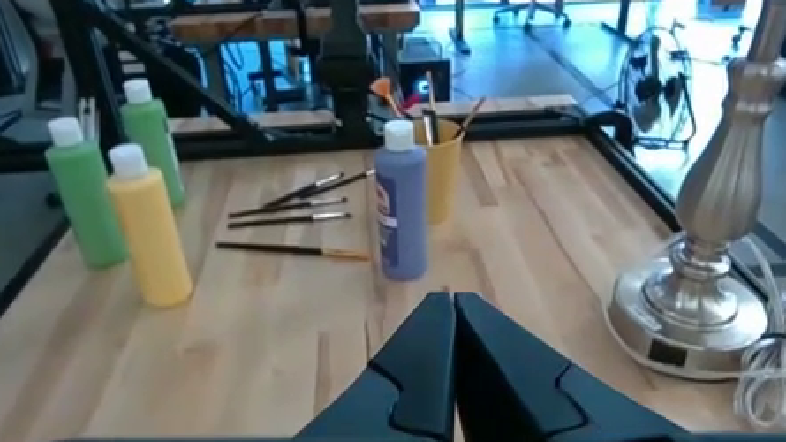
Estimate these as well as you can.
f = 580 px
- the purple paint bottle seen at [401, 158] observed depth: 53.2 cm
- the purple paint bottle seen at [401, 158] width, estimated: 4.6 cm
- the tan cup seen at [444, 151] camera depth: 63.9 cm
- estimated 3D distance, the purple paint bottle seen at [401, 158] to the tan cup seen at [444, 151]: 11.8 cm
